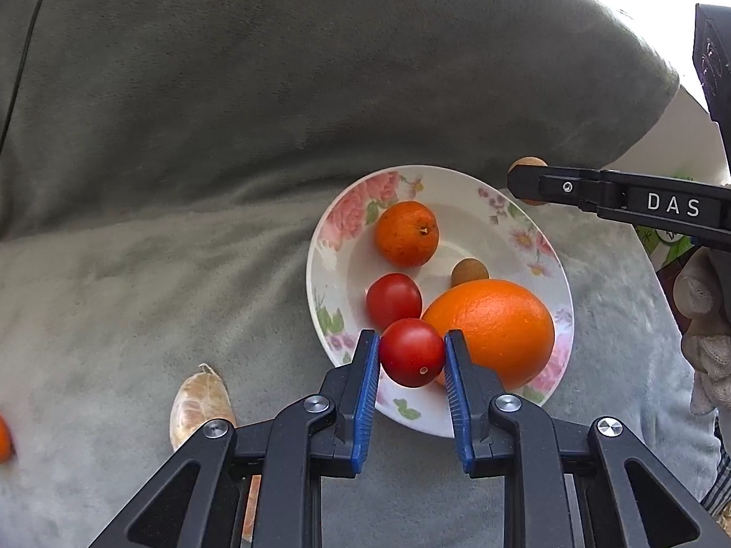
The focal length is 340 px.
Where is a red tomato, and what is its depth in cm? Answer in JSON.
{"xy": [411, 344], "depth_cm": 10.9}
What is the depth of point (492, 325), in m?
0.155
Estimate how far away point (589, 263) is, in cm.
29.9
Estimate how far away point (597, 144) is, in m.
0.317
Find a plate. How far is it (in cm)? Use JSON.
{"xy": [480, 223], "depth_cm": 24.9}
